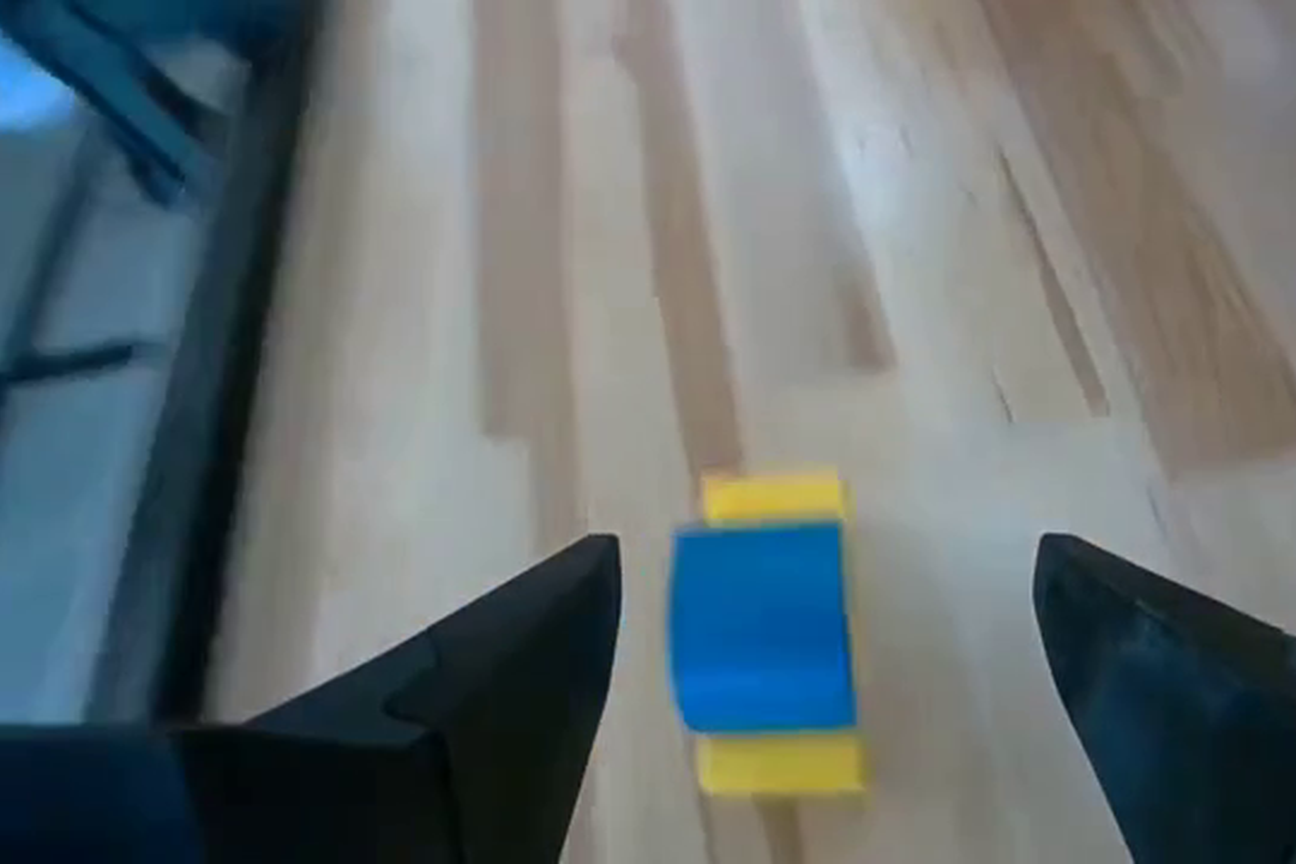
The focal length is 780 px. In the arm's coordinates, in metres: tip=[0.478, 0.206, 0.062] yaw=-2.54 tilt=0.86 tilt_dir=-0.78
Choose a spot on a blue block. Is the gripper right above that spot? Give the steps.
Blue block: pixel (757, 586)
Going straight down, the gripper lands at: (853, 610)
Gap right in the picture ~ -0.016 m
Gap up in the picture ~ 0.005 m
Picture right, in the arm's axes = (cos(yaw), sin(yaw)) = (cos(-2.54), sin(-2.54)) = (-0.824, -0.566)
Picture up, in the arm's axes = (-sin(yaw), cos(yaw)) = (0.566, -0.824)
Move = gap right * picture right + gap up * picture up = -0.016 * (-0.824, -0.566) + 0.005 * (0.566, -0.824) = (0.016, 0.005) m
Goal = tip + move = (0.478, 0.206) + (0.016, 0.005) = (0.494, 0.211) m
Distance to move = sqrt(0.016**2 + 0.005**2) = 0.017 m
Lined up (within 0.02 m)? 0.017 < 0.02, so yes
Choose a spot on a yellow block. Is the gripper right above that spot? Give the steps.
Yellow block: pixel (812, 764)
Going straight down, the gripper lands at: (853, 610)
Gap right in the picture ~ -0.011 m
Gap up in the picture ~ -0.020 m
Picture right, in the arm's axes = (cos(yaw), sin(yaw)) = (cos(-2.54), sin(-2.54)) = (-0.824, -0.566)
Picture up, in the arm's axes = (-sin(yaw), cos(yaw)) = (0.566, -0.824)
Move = gap right * picture right + gap up * picture up = -0.011 * (-0.824, -0.566) + (-0.020) * (0.566, -0.824) = (-0.002, 0.023) m
Goal = tip + move = (0.478, 0.206) + (-0.002, 0.023) = (0.476, 0.229) m
Distance to move = sqrt((-0.002)**2 + 0.023**2) = 0.023 m
Lined up (within 0.02 m)? 0.023 >= 0.02, so no
